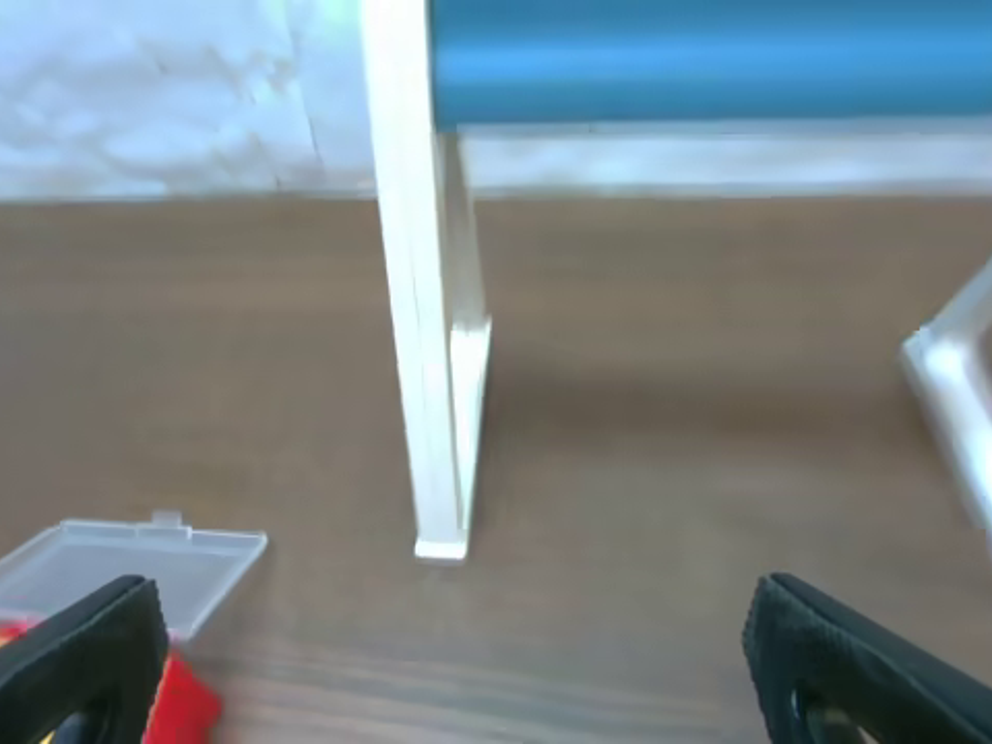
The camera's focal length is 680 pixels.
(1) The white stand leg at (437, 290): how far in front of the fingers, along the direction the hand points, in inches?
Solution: That'd be 6.6 in.
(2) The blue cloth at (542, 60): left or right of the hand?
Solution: Right, no doubt.
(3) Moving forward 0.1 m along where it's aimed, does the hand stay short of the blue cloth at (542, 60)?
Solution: Yes
